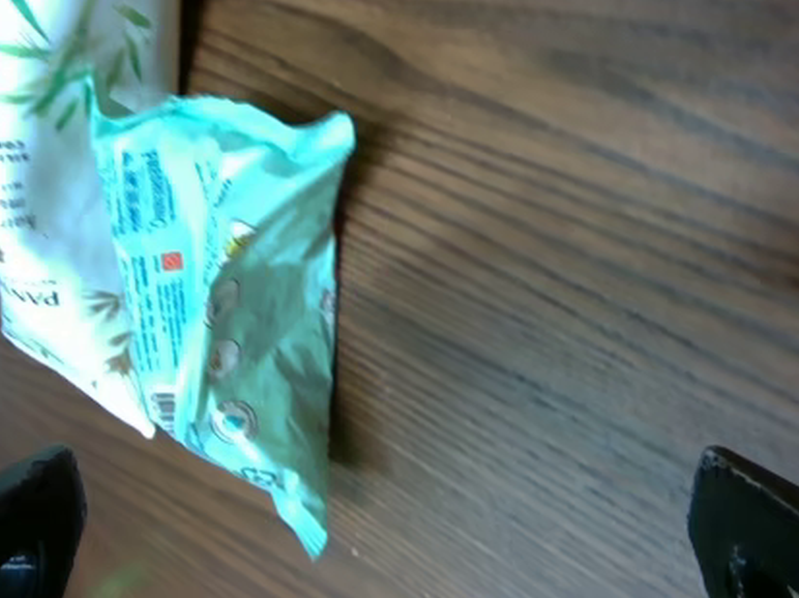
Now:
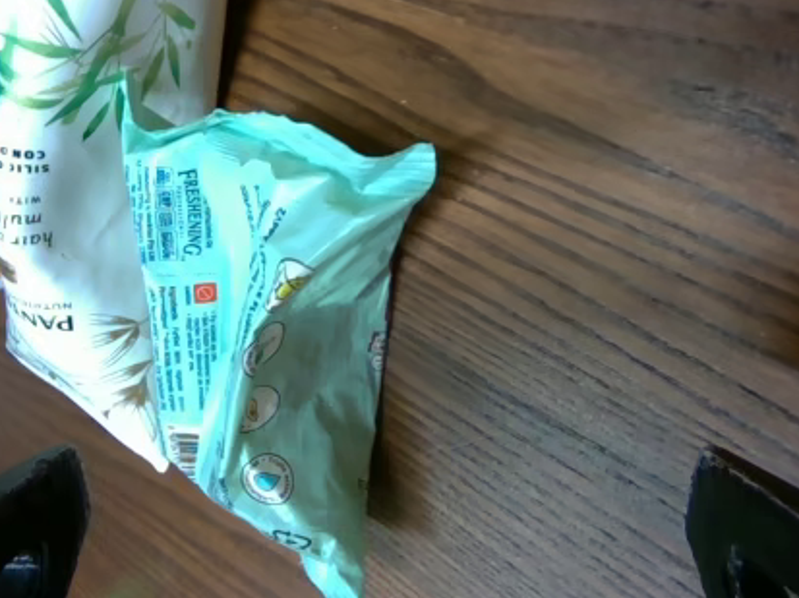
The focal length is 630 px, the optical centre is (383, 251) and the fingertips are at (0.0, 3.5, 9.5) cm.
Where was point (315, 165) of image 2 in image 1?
[256, 140]
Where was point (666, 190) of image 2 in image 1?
[555, 145]
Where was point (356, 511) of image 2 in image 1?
[318, 452]
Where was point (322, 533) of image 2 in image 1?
[285, 469]
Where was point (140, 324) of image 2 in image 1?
[119, 298]
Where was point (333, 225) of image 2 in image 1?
[271, 189]
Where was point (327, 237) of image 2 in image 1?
[267, 200]
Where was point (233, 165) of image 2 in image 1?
[186, 144]
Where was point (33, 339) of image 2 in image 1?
[24, 316]
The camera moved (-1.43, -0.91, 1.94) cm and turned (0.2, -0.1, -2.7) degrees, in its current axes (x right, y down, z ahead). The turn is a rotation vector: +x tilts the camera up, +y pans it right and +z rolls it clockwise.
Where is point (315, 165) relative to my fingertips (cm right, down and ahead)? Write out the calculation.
Match in image 1: (256, 140)
Lens distortion: small
Corrected for the turn = (256, 140) rotated by (-0.2, 0.1, 2.7) degrees = (263, 136)
Shift in x = 263 - 315 = -52 px
Pixels from centre = 263 - 383 = -120 px
Depth = (focal length * move right - pixels from centre * move ahead) / shift = (630 * (-1.43) - (-120) * 1.94) / (-52) = (-900.9 - (-232.8)) / (-52) = -668.1 / (-52) = 12.8 cm
Right of the camera = (x - centre x) * depth / focal length = (315 - 383) * 12.8 / 630 = -1.4 cm
Down from the camera = (y - centre y) * depth / focal length = (165 - 251) * 12.8 / 630 = -1.7 cm
Offset = (right, down, depth) - fingertips = (-1.4, -1.7, 12.8) - (0.0, 3.5, 9.5) = (-1.4, -5.2, 3.3) cm
Between the fingers? no
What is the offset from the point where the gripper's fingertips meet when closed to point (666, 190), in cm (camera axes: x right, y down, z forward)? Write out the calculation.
Match in image 1: (555, 145)
Lens distortion: small
Corrected for the turn = (555, 145) rotated by (-0.2, 0.1, 2.7) degrees = (561, 155)
Shift in x = 561 - 666 = -105 px
Pixels from centre = 561 - 383 = 178 px
Depth = (focal length * move right - pixels from centre * move ahead) / shift = (630 * (-1.43) - 178 * 1.94) / (-105) = (-900.9 - 345.32) / (-105) = -1246.22 / (-105) = 11.9 cm
Right of the camera = (x - centre x) * depth / focal length = (666 - 383) * 11.9 / 630 = 5.3 cm
Down from the camera = (y - centre y) * depth / focal length = (190 - 251) * 11.9 / 630 = -1.2 cm
Offset = (right, down, depth) - fingertips = (5.3, -1.2, 11.9) - (0.0, 3.5, 9.5) = (5.3, -4.7, 2.4) cm
Between the fingers? no
